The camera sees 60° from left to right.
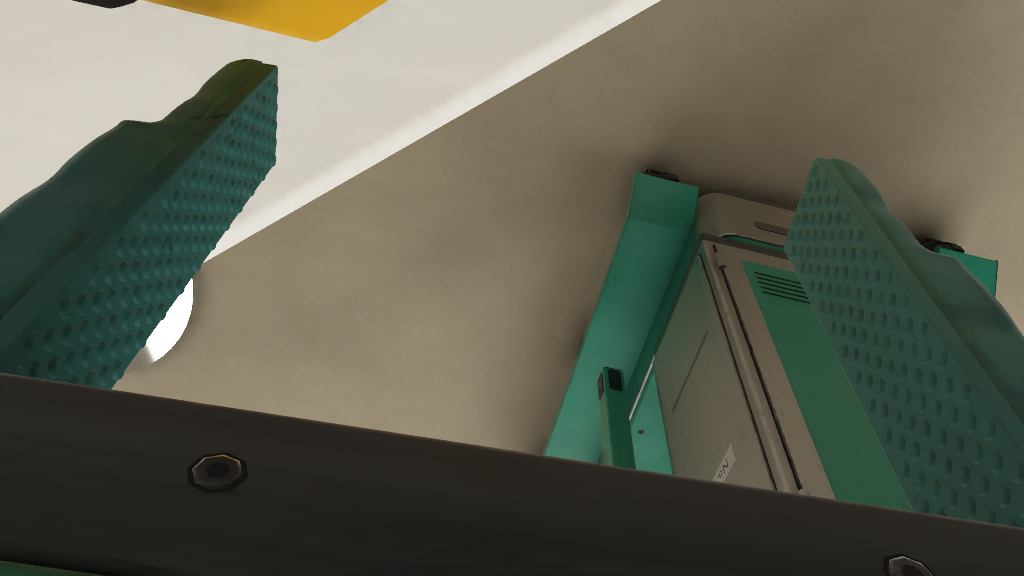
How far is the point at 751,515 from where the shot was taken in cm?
7.8

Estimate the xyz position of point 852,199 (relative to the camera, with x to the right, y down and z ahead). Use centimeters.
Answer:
(7.0, -1.8, 18.2)

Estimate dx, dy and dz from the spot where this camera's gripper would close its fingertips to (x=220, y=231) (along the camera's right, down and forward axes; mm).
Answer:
(-64, 19, -33)

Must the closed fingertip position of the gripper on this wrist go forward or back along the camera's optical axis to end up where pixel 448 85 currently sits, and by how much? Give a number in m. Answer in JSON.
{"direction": "forward", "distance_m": 0.136}

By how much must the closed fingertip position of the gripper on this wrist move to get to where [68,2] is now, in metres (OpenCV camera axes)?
(-0.172, -0.076, 0.124)

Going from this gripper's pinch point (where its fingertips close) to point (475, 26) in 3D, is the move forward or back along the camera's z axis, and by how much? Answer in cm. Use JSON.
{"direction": "forward", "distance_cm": 12.4}

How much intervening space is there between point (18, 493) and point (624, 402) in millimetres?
1131

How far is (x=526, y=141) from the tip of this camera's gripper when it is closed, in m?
1.110

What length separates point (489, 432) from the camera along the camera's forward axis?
62.69 inches

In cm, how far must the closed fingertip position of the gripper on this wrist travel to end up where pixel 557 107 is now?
109.1

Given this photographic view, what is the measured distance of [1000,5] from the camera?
3.864ft

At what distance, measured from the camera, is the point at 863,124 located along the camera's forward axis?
1270 millimetres

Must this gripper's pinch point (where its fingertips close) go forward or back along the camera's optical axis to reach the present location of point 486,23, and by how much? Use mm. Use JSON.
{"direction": "forward", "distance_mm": 123}

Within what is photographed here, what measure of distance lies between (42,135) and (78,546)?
0.344m

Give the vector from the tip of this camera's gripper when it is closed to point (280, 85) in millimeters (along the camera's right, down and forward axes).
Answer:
(-97, -49, 138)

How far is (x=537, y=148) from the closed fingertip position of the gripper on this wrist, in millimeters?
1114

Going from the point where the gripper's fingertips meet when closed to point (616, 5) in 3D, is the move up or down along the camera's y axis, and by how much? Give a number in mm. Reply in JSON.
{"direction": "up", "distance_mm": 74}

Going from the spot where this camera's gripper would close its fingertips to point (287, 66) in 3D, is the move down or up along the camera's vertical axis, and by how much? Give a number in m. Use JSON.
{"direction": "up", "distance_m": 0.055}

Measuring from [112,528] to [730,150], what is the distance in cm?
129.8

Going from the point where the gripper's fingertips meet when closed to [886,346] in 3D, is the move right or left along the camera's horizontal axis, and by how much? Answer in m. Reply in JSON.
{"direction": "right", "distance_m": 0.058}
